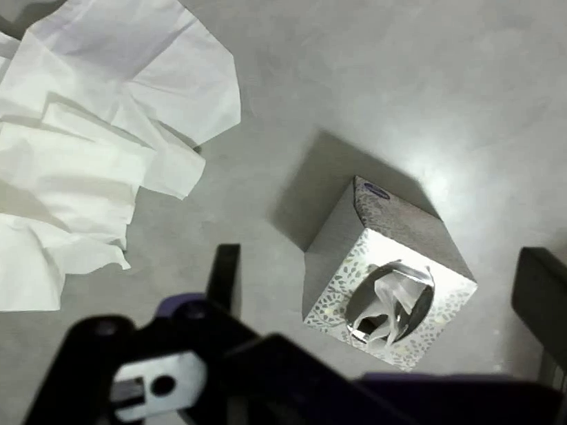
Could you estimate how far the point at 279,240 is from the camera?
22.59 inches

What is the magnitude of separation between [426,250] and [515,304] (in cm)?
27.4

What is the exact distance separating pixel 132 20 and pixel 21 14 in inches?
4.54

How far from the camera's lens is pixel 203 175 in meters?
0.549

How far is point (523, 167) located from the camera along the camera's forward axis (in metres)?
0.515

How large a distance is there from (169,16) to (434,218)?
0.334 metres

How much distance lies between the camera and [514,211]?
534 millimetres

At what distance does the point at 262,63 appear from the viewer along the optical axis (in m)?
0.495

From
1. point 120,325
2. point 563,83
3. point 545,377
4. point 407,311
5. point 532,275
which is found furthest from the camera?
point 545,377

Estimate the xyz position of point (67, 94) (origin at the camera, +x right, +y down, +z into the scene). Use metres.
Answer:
(-0.206, -0.113, 0.484)

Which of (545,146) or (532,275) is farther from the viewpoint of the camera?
(545,146)

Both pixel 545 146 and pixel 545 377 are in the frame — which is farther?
pixel 545 377

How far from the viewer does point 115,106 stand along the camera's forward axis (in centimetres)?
48.7

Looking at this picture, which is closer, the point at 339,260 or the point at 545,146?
the point at 339,260

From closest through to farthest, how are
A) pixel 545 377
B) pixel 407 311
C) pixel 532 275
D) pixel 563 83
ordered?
pixel 532 275 < pixel 407 311 < pixel 563 83 < pixel 545 377

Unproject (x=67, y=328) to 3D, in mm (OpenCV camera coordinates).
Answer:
(-278, 149, 656)

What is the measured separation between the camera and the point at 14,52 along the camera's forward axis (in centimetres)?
48.5

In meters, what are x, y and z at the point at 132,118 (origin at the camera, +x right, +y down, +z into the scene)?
(-0.147, -0.092, 0.493)

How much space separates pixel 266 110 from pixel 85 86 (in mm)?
174

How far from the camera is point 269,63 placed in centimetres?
49.4

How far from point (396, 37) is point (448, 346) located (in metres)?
0.367

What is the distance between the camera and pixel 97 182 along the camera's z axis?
516mm

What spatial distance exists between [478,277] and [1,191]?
50.4 cm
